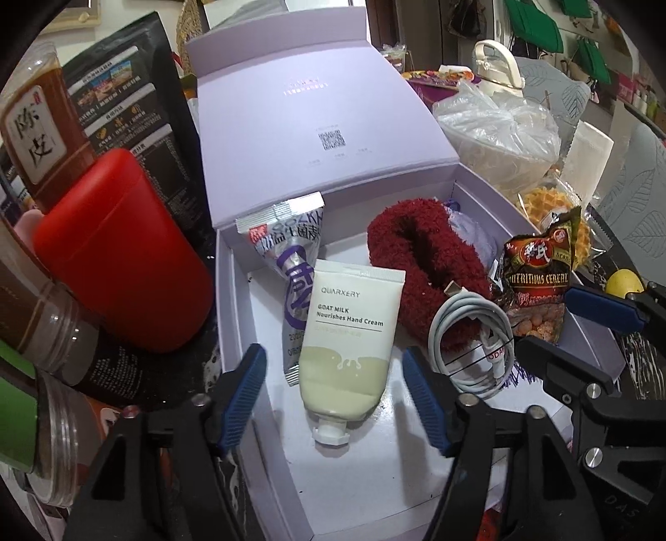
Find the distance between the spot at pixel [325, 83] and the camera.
Approximately 20.1 centimetres
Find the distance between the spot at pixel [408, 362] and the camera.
Approximately 11.0 centimetres
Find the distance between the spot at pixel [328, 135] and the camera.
Approximately 19.1 centimetres
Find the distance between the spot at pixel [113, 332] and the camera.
Approximately 13.5 centimetres
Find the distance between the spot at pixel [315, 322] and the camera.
Approximately 14.0 centimetres
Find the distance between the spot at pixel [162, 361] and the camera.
Approximately 18.2 centimetres
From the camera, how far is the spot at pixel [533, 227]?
Approximately 14.2 centimetres
